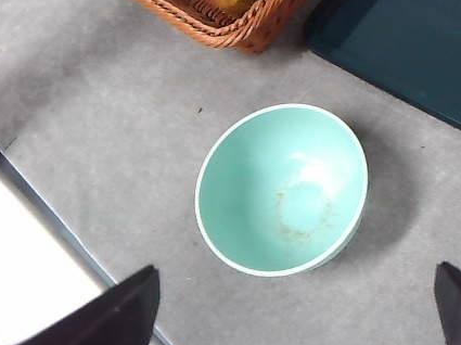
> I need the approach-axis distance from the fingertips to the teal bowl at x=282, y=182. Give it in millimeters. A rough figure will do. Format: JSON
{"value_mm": 238}
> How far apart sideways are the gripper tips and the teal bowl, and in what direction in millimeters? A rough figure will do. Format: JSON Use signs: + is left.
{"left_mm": 12}
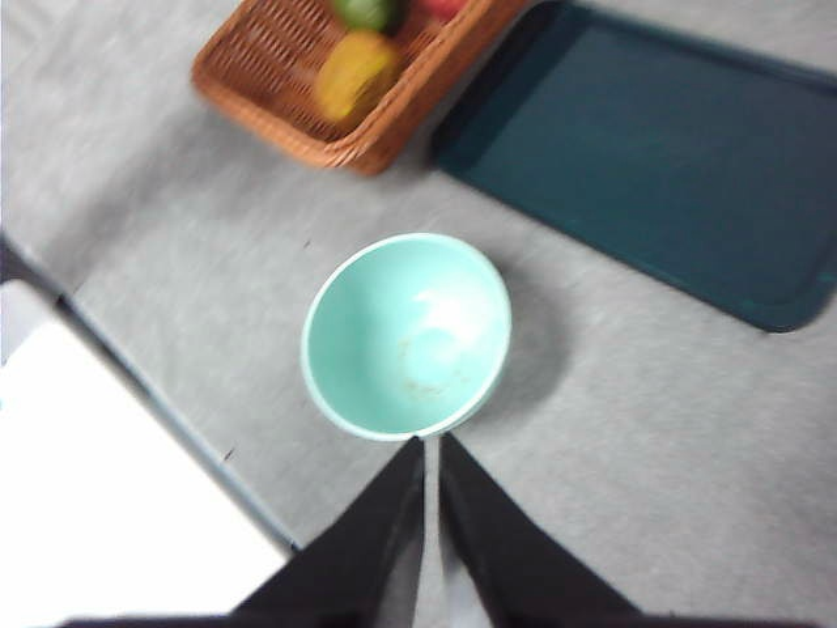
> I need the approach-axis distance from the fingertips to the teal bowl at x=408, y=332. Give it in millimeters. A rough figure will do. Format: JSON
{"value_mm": 239}
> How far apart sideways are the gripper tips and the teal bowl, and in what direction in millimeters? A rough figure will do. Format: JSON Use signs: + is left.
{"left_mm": 13}
